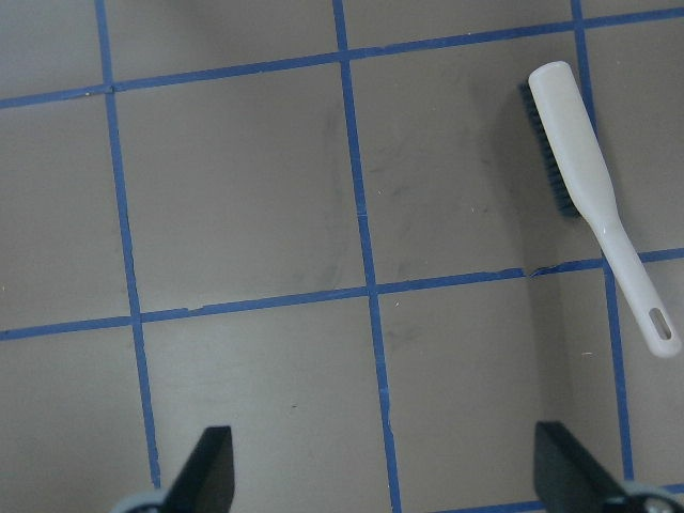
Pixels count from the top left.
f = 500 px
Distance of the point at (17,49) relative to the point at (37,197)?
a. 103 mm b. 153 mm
b
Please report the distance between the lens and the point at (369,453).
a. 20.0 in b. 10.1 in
a
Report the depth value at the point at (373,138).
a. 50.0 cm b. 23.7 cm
a
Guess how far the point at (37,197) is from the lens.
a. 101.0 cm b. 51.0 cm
b
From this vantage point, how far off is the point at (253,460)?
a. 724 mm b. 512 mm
b
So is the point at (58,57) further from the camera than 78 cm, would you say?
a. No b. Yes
a
